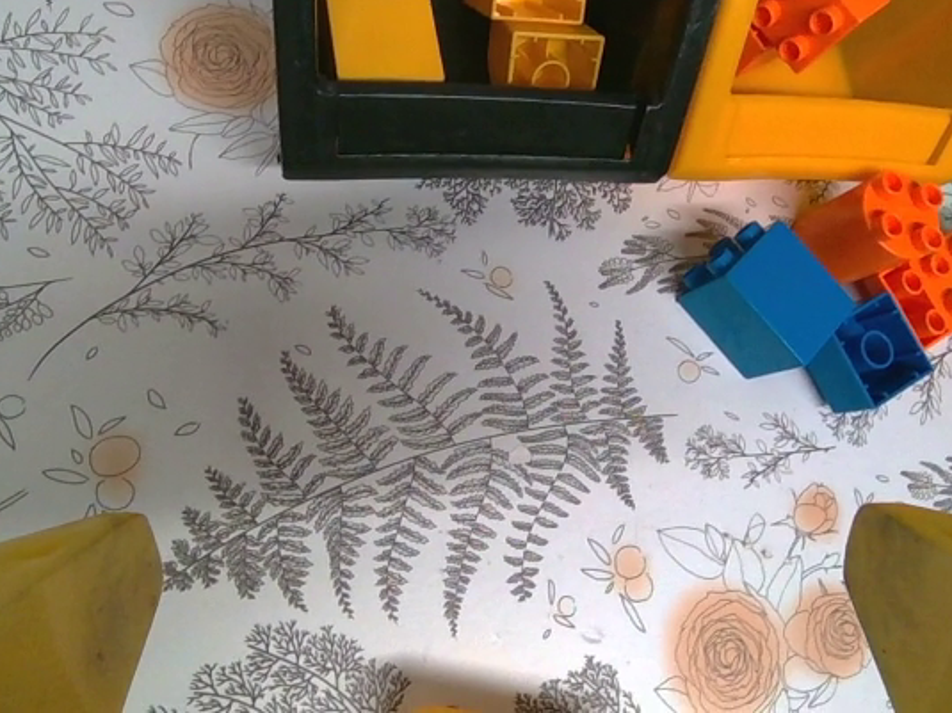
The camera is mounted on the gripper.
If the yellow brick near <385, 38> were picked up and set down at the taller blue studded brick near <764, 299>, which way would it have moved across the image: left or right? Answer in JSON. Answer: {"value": "right"}
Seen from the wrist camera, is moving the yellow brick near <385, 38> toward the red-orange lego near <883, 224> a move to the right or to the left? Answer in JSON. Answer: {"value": "right"}
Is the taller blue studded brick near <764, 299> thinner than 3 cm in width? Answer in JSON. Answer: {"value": false}
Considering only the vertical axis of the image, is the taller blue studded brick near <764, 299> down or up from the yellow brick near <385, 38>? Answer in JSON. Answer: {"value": "down"}
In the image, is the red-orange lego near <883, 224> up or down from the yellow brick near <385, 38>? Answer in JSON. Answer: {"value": "down"}
